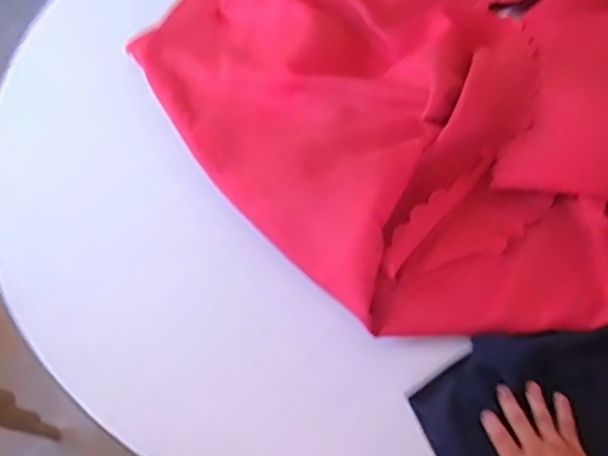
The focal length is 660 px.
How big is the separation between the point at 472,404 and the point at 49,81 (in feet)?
2.97

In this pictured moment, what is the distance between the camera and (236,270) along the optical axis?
0.96 m

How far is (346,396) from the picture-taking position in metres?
0.80

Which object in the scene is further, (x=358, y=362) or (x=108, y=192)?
(x=108, y=192)

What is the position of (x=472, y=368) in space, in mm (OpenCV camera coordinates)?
(196, 163, 753)

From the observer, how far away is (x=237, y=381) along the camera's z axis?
0.86 metres

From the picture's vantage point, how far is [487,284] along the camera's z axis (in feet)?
2.63

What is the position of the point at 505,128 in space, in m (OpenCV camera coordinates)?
(0.284, -0.140, 0.896)

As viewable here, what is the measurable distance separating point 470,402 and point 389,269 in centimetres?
19.3

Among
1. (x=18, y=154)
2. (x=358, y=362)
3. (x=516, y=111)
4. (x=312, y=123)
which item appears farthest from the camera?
(x=18, y=154)

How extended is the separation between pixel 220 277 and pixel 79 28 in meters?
0.59

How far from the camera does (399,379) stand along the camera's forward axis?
0.80 m

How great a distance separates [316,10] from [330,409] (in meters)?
0.66

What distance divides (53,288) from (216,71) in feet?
1.36

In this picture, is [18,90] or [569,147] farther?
[18,90]

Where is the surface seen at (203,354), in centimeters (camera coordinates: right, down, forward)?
(-12.2, 16.2, 90.0)

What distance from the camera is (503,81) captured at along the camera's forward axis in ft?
3.08

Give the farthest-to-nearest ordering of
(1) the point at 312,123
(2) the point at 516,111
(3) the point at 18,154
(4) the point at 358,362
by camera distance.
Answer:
(3) the point at 18,154 > (1) the point at 312,123 > (2) the point at 516,111 > (4) the point at 358,362

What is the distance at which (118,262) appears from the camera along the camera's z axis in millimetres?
1022

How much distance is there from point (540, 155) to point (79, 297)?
0.66 metres

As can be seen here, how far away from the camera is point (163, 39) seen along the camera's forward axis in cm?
120.7

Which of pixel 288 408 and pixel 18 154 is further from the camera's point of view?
pixel 18 154

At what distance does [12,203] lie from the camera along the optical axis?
3.655 ft
